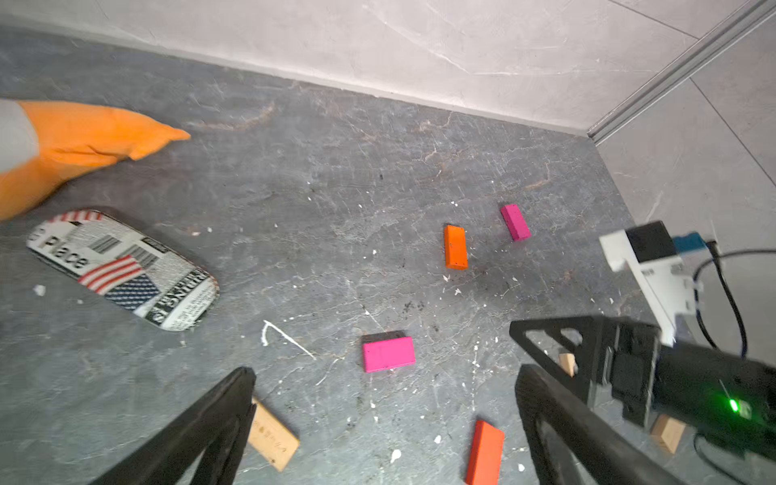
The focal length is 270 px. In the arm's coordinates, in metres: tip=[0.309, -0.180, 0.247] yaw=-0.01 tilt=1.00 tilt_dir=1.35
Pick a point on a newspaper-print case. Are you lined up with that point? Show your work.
Newspaper-print case: at (122, 268)
Going straight down, the gripper lands at: (318, 387)
Gap right in the picture: about -0.194 m
Gap up in the picture: about 0.092 m
Picture right, in the arm's axes = (cos(yaw), sin(yaw)) = (cos(-0.01), sin(-0.01)) = (1.000, -0.010)
Picture up, in the arm's axes = (-sin(yaw), cos(yaw)) = (0.010, 1.000)
Move = gap right * picture right + gap up * picture up = -0.194 * (1.000, -0.010) + 0.092 * (0.010, 1.000) = (-0.193, 0.094) m
Target = tip + move = (0.309, -0.180) + (-0.193, 0.094) = (0.116, -0.086) m
Length of the move = sqrt((-0.193)^2 + 0.094^2) = 0.215 m
Lined up (within 0.02 m)? 0.215 >= 0.02, so no
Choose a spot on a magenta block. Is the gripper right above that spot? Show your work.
Magenta block: at (388, 354)
Going straight down, the gripper lands at: (318, 387)
Gap right in the picture: about 0.074 m
Gap up in the picture: about 0.032 m
Picture right, in the arm's axes = (cos(yaw), sin(yaw)) = (cos(-0.01), sin(-0.01)) = (1.000, -0.010)
Picture up, in the arm's axes = (-sin(yaw), cos(yaw)) = (0.010, 1.000)
Move = gap right * picture right + gap up * picture up = 0.074 * (1.000, -0.010) + 0.032 * (0.010, 1.000) = (0.074, 0.031) m
Target = tip + move = (0.309, -0.180) + (0.074, 0.031) = (0.383, -0.149) m
Length of the move = sqrt(0.074^2 + 0.031^2) = 0.080 m
Lined up (within 0.02 m)? 0.080 >= 0.02, so no
